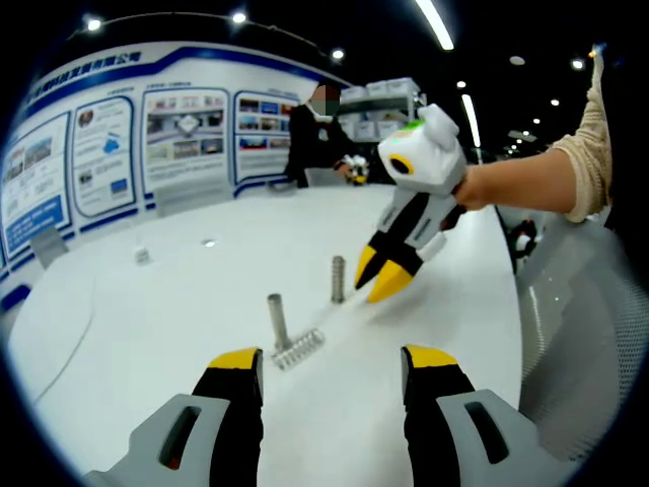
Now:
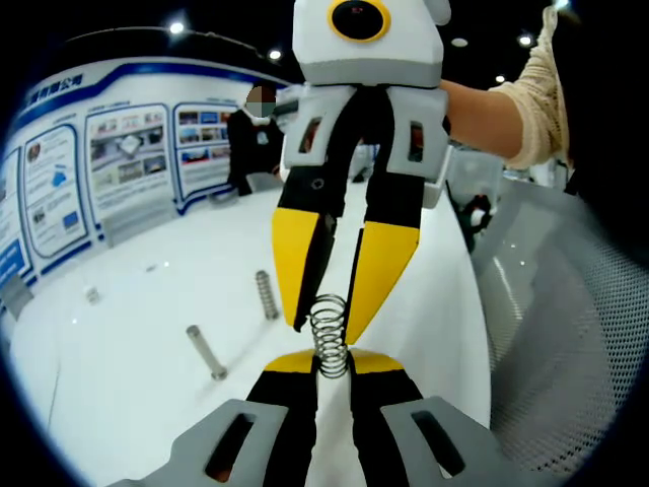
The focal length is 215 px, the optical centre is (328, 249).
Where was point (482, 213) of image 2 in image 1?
[527, 239]
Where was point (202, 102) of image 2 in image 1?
[263, 93]
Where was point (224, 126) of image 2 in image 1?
[286, 118]
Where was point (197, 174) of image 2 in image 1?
[253, 160]
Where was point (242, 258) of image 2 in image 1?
[305, 245]
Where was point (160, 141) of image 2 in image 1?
[219, 124]
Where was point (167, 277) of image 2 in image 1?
[226, 252]
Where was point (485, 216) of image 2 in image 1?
[530, 243]
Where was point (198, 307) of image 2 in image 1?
[260, 283]
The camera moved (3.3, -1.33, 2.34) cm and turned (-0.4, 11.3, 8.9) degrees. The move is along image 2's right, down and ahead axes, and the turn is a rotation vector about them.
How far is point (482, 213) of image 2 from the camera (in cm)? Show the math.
Same point in image 1: (527, 239)
Lens distortion: too large to triangulate
Estimated depth ~ 77.6 cm
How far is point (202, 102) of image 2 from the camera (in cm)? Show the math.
Same point in image 1: (263, 93)
Lens distortion: too large to triangulate
Estimated depth ~ 172.2 cm
